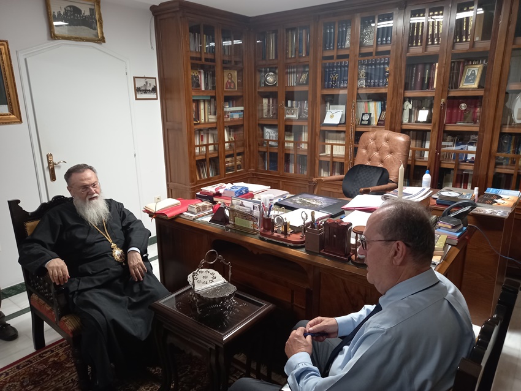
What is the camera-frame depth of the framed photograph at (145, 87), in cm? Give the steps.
Edge pixels: (133, 87), (157, 87)
Actual span across the view ≈ 24.0 cm
Span in pixels = 157 - 133 = 24 px
Focal length ≈ 380 px
Depth = focal length * actual span / span in pixels = 380 * 24.0 / 24 = 380.0 cm
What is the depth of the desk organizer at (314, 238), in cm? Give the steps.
Edge pixels: (314, 228), (314, 253)
Actual span across the view ≈ 13.0 cm
Span in pixels = 253 - 228 = 25 px
Depth = focal length * actual span / span in pixels = 380 * 13.0 / 25 = 197.6 cm
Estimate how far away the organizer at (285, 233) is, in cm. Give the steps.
Edge pixels: (259, 230), (305, 242)
Actual span across the view ≈ 26.8 cm
Span in pixels = sqrt((305 - 259)^2 + (242 - 230)^2) = 48 px
Depth = focal length * actual span / span in pixels = 380 * 26.8 / 48 = 212.2 cm
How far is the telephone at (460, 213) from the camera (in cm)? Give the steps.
Edge pixels: (474, 202), (463, 226)
Actual span across the view ≈ 16.5 cm
Span in pixels = sqrt((474 - 463)^2 + (226 - 202)^2) = 26 px
Depth = focal length * actual span / span in pixels = 380 * 16.5 / 26 = 241.2 cm
